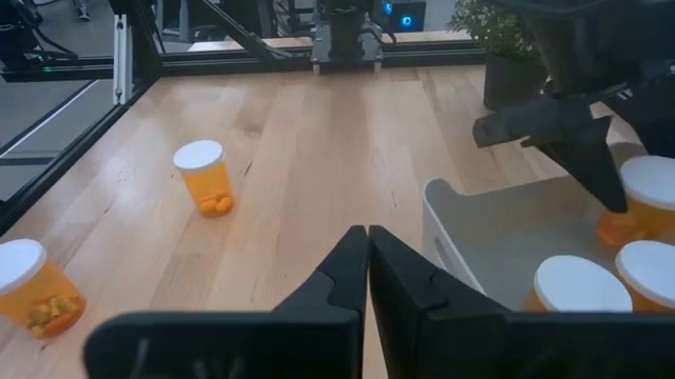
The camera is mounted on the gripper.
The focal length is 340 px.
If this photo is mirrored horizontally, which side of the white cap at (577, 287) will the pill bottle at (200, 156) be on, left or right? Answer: right
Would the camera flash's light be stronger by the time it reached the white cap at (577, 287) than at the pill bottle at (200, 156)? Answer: yes
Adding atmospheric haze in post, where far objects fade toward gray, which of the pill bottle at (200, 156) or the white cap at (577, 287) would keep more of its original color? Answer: the white cap
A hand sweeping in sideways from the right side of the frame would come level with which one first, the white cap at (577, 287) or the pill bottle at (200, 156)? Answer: the white cap
